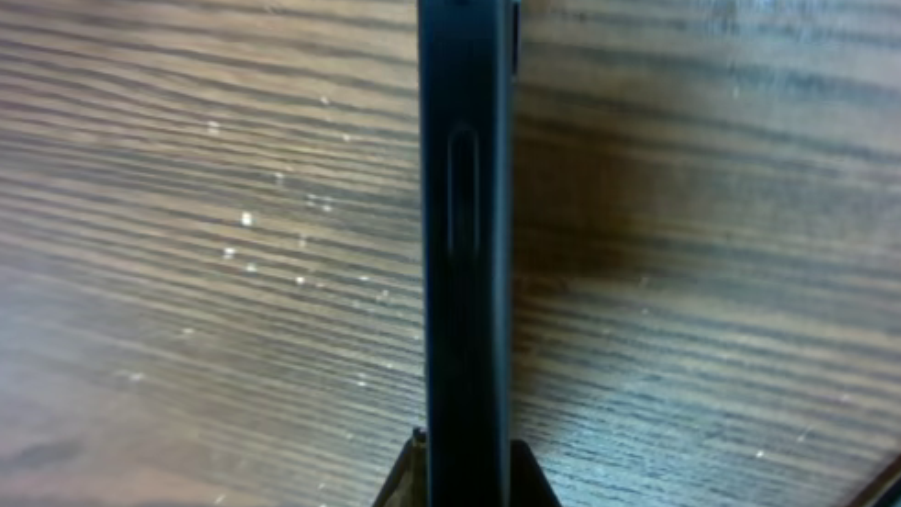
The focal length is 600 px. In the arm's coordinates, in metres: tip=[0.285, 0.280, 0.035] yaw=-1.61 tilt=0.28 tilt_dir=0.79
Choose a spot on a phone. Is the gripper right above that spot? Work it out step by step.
Phone: pixel (468, 8)
Spot straight below the gripper: (526, 362)
Gap right in the image ≈ 0.004 m
Gap up in the image ≈ 0.065 m
Image right, in the arm's axes = (cos(yaw), sin(yaw)) = (cos(-1.61), sin(-1.61)) = (-0.039, -0.999)
Image up, in the arm's axes = (-sin(yaw), cos(yaw)) = (0.999, -0.039)
Move = gap right * image right + gap up * image up = 0.004 * (-0.039, -0.999) + 0.065 * (0.999, -0.039) = (0.065, -0.007) m
Goal = tip + move = (0.285, 0.280) + (0.065, -0.007) = (0.350, 0.273) m
Distance to move = sqrt(0.065^2 + (-0.007)^2) = 0.065 m
Lined up (within 0.02 m)? 0.065 >= 0.02, so no
